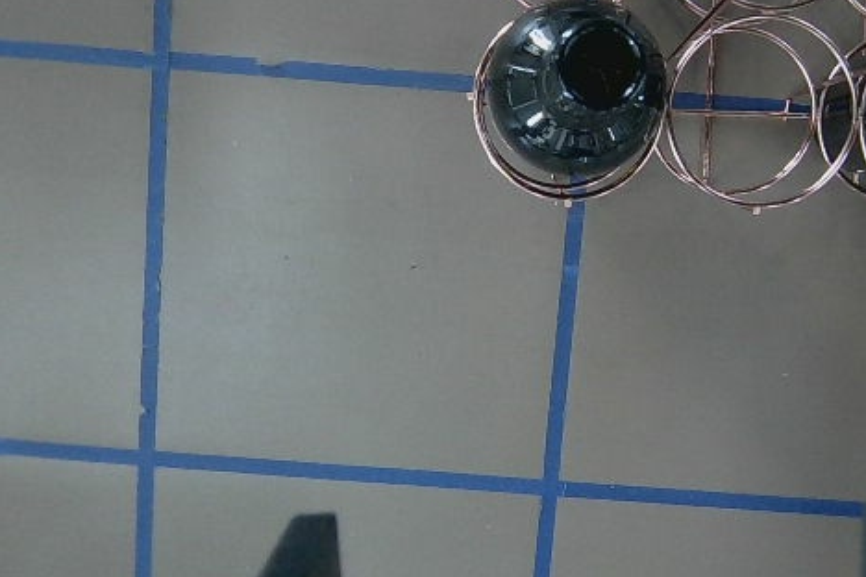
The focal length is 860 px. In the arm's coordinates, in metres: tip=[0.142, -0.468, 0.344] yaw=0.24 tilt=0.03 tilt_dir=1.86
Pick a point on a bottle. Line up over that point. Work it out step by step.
Bottle: pixel (578, 73)
Spot straight below the gripper: (554, 273)
Offset right in the image ~ 0.002 m
Offset up in the image ~ 0.092 m
Image right, in the arm's axes = (cos(yaw), sin(yaw)) = (cos(0.24), sin(0.24)) = (0.971, 0.238)
Image up, in the arm's axes = (-sin(yaw), cos(yaw)) = (-0.238, 0.971)
Move = offset right * image right + offset up * image up = 0.002 * (0.971, 0.238) + 0.092 * (-0.238, 0.971) = (-0.020, 0.090) m
New position = tip + move = (0.142, -0.468) + (-0.020, 0.090) = (0.122, -0.378) m
Length of the move = sqrt((-0.020)**2 + 0.090**2) = 0.092 m
Already lined up (within 0.02 m)? 0.092 >= 0.02, so no
